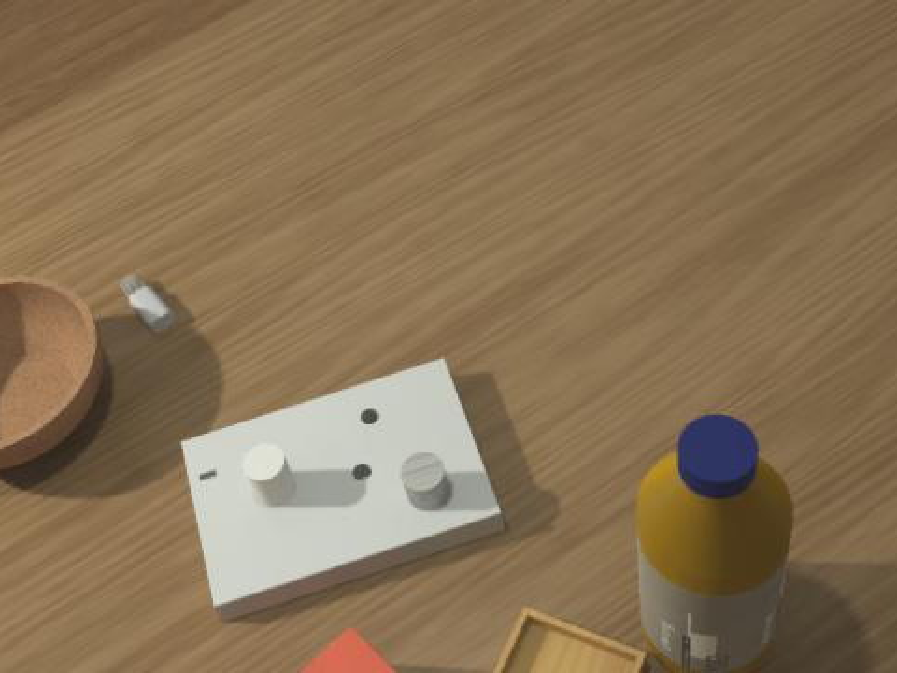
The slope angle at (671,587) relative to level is 90°.
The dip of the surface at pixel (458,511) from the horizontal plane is 0°.
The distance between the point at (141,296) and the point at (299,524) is 8 inches.
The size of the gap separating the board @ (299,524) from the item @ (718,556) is 3 inches.
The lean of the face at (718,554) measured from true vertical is 31°.
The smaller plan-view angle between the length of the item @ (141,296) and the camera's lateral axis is 52°.
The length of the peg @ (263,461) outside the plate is 1 inch.
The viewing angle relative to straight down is 37°.
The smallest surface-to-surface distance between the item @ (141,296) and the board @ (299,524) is 4 inches.
